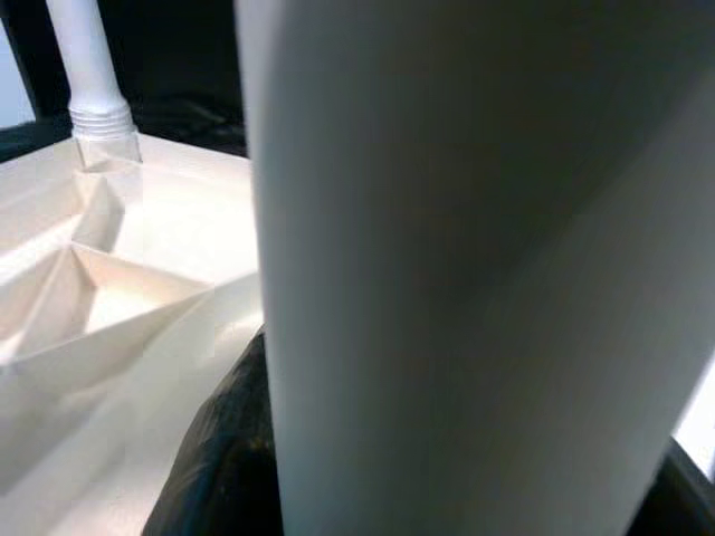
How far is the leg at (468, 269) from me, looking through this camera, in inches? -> 2.0 inches.
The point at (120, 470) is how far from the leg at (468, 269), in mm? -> 201 millimeters.
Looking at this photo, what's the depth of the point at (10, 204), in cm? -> 33.8 centimeters.
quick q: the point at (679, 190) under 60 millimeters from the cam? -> Yep.
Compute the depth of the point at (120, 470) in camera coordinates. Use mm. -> 189 millimeters.
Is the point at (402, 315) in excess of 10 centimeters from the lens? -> Nope.
